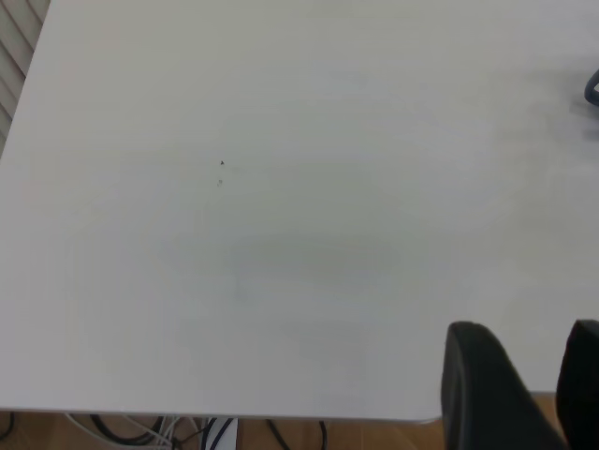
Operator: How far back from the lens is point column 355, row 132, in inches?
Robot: 22.0 in
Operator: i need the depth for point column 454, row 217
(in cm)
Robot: 51.2 cm
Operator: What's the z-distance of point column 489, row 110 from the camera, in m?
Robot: 0.567 m
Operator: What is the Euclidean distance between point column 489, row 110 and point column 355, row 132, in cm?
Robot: 13.5 cm
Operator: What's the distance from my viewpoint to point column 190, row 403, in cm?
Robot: 44.4 cm
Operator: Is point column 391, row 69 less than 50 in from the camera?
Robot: yes
